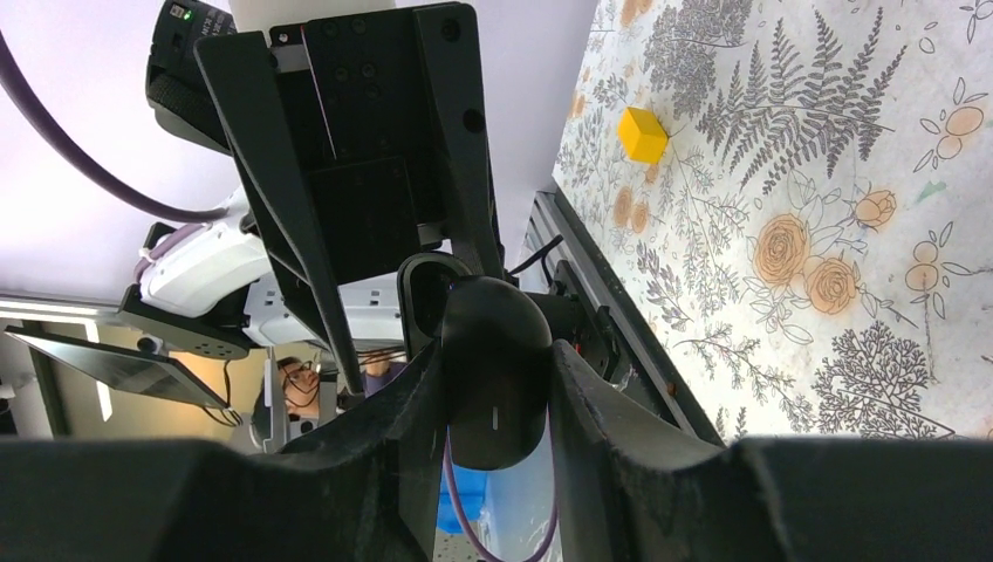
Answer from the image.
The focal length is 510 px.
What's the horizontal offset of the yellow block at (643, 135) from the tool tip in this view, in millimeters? Right by 115 mm
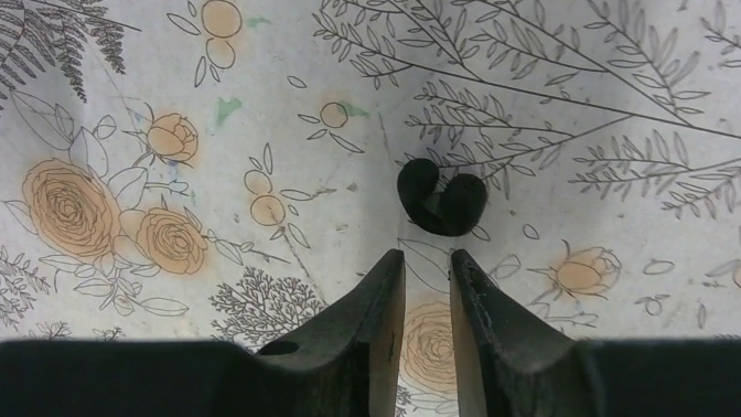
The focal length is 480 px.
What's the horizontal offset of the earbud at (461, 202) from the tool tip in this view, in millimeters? Right by 10 mm
